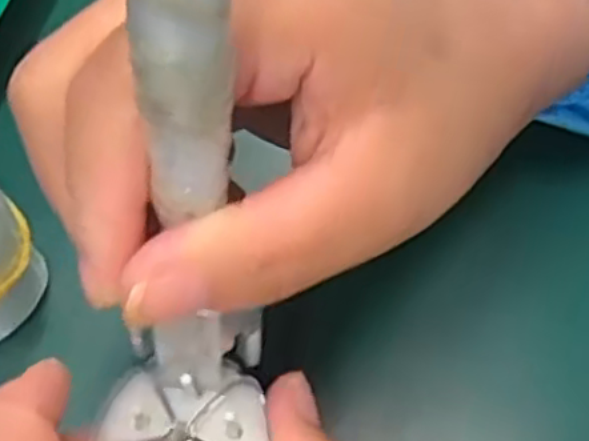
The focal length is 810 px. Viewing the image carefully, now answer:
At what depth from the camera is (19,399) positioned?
161 millimetres

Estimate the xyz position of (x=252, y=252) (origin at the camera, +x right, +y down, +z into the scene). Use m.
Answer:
(-0.008, 0.006, 0.156)

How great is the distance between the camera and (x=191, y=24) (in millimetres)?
126

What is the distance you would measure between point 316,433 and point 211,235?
0.200 ft

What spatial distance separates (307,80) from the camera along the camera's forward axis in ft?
0.523

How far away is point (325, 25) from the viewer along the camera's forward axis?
155 millimetres

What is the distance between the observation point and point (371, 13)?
0.531ft

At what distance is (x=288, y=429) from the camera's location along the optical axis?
18.7 cm

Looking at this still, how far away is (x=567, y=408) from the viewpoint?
0.282m

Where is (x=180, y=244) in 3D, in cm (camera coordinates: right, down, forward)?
(-2.1, 0.4, 15.4)

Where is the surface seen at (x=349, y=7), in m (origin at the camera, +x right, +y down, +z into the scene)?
(0.011, -0.042, 0.159)

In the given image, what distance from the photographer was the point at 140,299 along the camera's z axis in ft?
0.506

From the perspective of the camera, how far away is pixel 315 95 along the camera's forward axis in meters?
0.162
